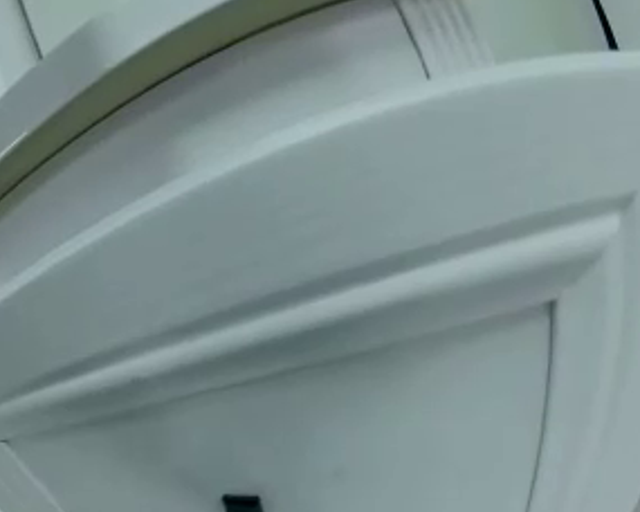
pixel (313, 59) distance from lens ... 8.8 in
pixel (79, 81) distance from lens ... 7.2 in
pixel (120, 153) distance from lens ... 9.1 in
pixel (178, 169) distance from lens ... 9.2 in
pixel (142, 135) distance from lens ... 9.0 in
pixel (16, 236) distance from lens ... 9.3 in
